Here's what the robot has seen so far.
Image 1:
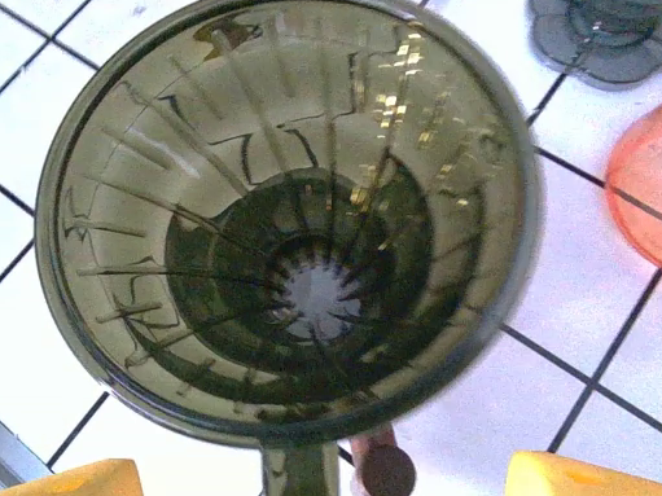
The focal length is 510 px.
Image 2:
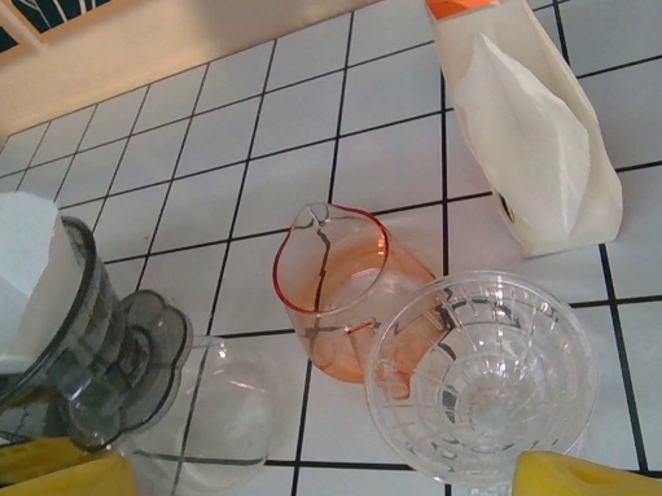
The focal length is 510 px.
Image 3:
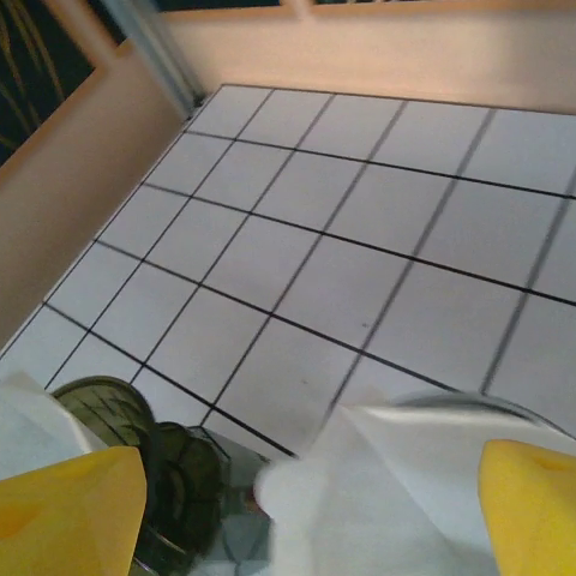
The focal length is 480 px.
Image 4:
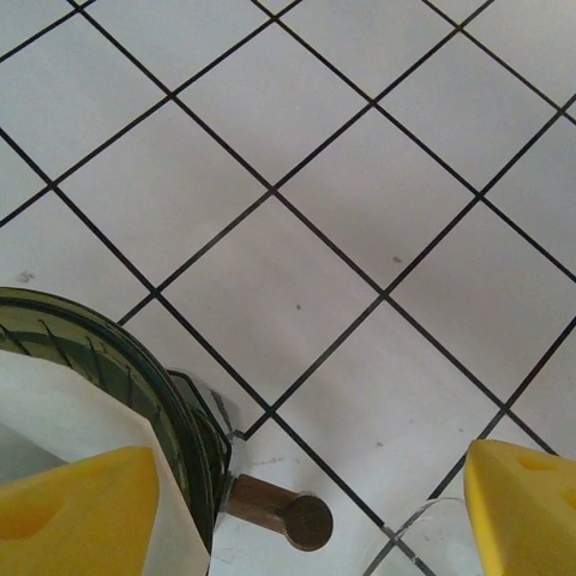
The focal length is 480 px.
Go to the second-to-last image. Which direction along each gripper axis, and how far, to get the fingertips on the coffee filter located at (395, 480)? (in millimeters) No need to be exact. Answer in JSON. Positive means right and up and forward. {"right_mm": 32, "up_mm": -63, "forward_mm": 54}
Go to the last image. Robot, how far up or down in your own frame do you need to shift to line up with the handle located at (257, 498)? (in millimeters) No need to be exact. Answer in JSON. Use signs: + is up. {"up_mm": -85}
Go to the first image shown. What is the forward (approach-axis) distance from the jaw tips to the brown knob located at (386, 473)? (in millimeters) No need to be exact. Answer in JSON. {"answer_mm": 51}
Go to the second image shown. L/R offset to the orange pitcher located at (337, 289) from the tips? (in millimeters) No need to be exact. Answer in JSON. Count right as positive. {"right_mm": 18}
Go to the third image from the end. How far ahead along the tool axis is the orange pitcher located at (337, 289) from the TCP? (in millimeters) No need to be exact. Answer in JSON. {"answer_mm": 287}
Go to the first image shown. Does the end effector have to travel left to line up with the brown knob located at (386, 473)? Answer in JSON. {"answer": false}
